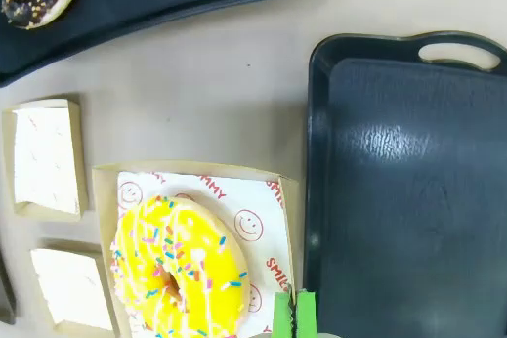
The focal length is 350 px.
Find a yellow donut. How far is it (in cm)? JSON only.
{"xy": [180, 264], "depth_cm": 16.0}
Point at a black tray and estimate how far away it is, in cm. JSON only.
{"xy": [440, 160], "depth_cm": 32.8}
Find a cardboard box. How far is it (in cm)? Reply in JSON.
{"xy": [25, 209], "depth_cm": 40.3}
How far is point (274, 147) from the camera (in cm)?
34.8
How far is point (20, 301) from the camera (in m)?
0.471
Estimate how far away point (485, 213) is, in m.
0.342
